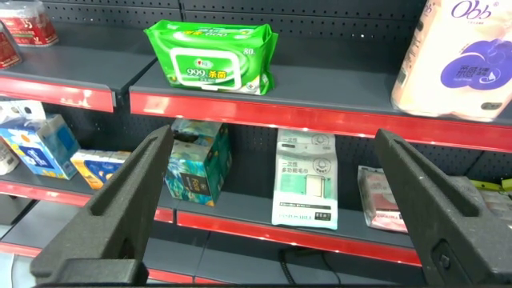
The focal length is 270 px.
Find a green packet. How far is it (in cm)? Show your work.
Position in the image: (214, 56)
Edge pixels: (156, 55), (270, 59)
Size in the image = sqrt((270 - 156)^2 + (59 - 55)^2) = 114 px
Real size ≈ 17.7 cm
Depth = focal length * real size / size in the image = 270 * 17.7 / 114 = 41.9 cm
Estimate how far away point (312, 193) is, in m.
0.680
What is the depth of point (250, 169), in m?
0.809
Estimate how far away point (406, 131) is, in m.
0.414
